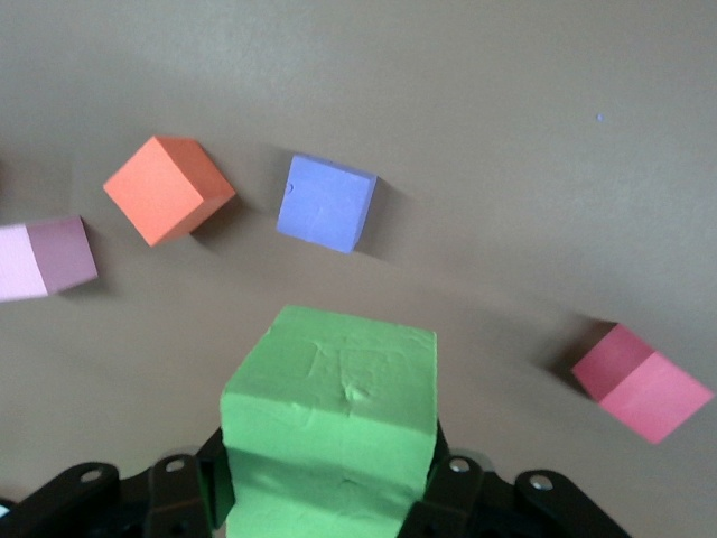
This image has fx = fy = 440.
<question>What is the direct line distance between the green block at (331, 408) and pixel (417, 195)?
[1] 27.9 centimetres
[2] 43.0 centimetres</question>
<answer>[1]</answer>
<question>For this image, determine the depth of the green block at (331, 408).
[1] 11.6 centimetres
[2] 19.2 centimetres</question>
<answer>[1]</answer>
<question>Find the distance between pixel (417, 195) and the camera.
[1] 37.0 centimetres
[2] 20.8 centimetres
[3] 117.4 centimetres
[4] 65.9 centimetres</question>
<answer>[1]</answer>
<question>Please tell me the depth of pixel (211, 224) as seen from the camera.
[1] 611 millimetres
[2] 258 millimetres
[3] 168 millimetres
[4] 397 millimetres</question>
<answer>[4]</answer>
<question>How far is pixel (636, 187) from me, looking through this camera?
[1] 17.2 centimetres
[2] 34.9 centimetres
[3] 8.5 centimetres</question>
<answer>[2]</answer>
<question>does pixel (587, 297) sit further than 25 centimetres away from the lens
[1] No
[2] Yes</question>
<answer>[2]</answer>
